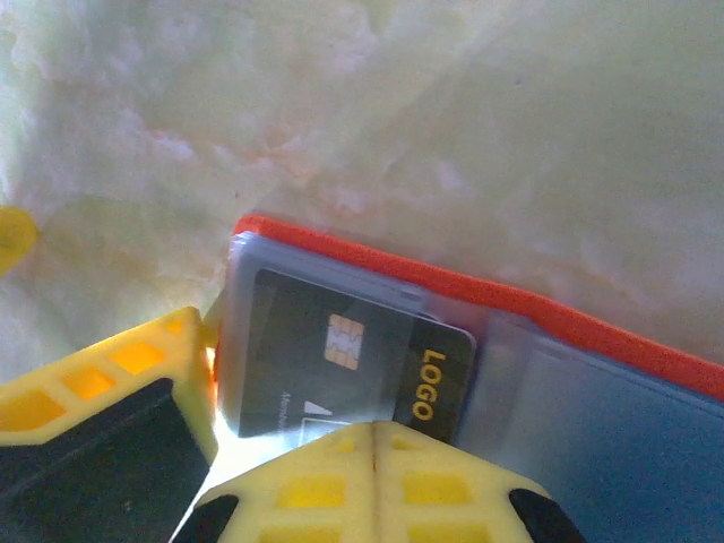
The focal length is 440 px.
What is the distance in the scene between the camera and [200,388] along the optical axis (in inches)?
4.15

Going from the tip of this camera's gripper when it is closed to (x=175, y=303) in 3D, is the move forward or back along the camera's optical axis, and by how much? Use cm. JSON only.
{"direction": "forward", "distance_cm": 4.5}

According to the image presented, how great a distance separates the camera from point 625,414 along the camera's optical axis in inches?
2.93

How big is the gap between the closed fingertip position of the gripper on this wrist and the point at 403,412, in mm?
9

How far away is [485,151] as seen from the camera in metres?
0.086

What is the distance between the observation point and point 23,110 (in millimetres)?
166

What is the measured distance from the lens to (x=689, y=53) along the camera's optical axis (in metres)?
0.068

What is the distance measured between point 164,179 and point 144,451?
79mm

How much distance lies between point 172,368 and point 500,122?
0.087m

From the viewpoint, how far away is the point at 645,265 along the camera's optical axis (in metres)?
0.075

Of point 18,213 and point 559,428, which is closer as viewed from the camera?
point 559,428

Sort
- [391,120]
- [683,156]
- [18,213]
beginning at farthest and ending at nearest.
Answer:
1. [18,213]
2. [391,120]
3. [683,156]

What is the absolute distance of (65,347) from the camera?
17.5 centimetres

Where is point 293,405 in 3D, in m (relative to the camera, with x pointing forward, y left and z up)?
(0.108, 0.018, -0.033)

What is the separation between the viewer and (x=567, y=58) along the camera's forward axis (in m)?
0.077

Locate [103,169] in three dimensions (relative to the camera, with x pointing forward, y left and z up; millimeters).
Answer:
(147, 88, 35)

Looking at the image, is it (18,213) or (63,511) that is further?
(18,213)

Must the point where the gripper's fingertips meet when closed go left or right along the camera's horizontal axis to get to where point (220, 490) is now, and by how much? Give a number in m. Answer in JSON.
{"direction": "left", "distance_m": 0.024}

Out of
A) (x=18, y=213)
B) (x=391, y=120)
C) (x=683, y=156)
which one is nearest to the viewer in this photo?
(x=683, y=156)

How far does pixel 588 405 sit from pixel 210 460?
0.299ft

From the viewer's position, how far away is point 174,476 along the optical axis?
0.102 metres

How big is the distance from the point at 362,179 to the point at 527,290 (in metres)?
0.043

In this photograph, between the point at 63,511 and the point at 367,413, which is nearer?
the point at 63,511

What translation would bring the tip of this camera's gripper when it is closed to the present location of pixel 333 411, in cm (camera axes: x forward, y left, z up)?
(1.0, 0.9, 0.4)

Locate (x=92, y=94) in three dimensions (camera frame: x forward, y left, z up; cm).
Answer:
(14.4, 9.0, 5.9)

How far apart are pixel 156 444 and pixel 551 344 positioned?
0.082 metres
